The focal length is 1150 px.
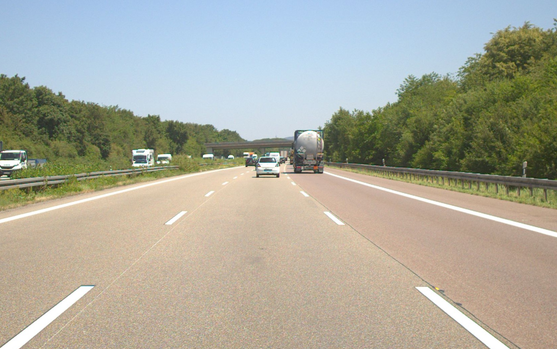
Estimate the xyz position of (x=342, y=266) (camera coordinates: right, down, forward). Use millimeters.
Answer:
(872, 1240, 15664)

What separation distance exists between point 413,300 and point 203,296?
7.27 feet

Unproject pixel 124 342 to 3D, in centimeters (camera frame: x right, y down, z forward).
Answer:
(-124, 135, 928)

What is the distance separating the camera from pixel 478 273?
48.5ft

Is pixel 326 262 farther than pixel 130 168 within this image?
No

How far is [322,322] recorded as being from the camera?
10594 millimetres

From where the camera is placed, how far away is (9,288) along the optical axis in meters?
12.9

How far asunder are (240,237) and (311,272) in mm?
5960

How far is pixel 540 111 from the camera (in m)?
66.6

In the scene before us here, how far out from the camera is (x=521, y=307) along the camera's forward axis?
38.1 feet

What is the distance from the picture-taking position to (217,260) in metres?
16.6

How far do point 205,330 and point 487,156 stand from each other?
6241cm

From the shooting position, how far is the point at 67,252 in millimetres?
17437

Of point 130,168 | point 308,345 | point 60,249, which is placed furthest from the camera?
point 130,168

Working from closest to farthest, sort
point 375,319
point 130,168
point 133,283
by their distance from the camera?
point 375,319
point 133,283
point 130,168

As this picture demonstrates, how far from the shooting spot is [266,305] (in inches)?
458

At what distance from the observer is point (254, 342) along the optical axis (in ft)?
30.9

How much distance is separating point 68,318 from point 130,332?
110 centimetres

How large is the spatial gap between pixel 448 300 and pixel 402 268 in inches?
132

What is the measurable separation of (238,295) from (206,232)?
393 inches

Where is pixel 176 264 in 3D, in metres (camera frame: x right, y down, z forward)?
(-1.40, 1.22, 15.85)

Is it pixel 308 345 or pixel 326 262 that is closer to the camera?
pixel 308 345

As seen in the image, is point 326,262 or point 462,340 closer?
point 462,340
